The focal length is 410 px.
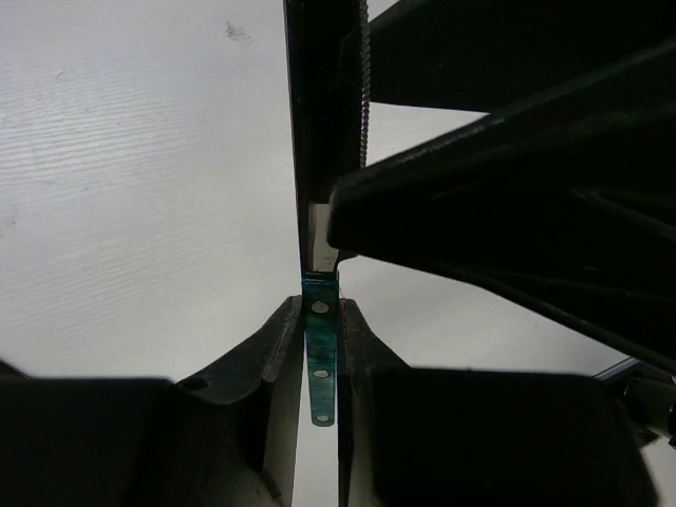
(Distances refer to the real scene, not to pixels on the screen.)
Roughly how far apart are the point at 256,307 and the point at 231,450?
30.5cm

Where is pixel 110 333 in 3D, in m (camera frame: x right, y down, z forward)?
(-0.173, 0.057, 0.318)

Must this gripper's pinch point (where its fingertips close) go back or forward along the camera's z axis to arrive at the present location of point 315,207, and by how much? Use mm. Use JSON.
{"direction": "back", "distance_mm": 42}

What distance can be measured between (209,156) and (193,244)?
7.2cm

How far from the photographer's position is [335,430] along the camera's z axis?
0.39 m

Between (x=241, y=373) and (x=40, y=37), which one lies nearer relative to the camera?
(x=241, y=373)

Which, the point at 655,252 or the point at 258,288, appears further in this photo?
the point at 258,288

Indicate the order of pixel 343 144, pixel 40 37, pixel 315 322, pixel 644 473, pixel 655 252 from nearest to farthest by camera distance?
pixel 644 473, pixel 655 252, pixel 343 144, pixel 315 322, pixel 40 37

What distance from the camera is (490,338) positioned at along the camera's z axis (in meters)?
0.44

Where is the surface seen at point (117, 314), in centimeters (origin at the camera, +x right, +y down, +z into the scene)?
(-16.8, 4.2, 31.9)

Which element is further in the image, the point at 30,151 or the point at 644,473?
the point at 30,151

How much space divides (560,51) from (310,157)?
6.0cm

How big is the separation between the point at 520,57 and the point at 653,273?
2.15 inches

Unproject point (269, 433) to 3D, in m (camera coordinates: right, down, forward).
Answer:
(-0.012, 0.033, 0.079)

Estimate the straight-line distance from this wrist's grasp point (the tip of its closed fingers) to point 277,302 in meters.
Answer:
0.22

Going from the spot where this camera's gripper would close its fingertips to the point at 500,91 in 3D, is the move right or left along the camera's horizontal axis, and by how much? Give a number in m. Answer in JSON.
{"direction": "right", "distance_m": 0.044}

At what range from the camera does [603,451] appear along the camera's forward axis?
0.098 feet

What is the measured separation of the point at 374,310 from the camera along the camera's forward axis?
39.3cm

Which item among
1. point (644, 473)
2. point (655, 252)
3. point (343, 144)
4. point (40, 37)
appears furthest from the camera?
point (40, 37)

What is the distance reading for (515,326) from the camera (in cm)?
45.4

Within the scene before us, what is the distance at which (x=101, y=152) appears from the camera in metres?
0.31

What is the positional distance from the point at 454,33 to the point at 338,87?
2.7 cm

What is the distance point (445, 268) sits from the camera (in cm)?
6.8

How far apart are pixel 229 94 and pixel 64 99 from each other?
0.388 ft

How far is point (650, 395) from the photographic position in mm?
487

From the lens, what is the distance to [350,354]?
9.1cm

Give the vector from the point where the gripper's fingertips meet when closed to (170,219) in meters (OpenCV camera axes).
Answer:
(-0.124, -0.049, 0.177)
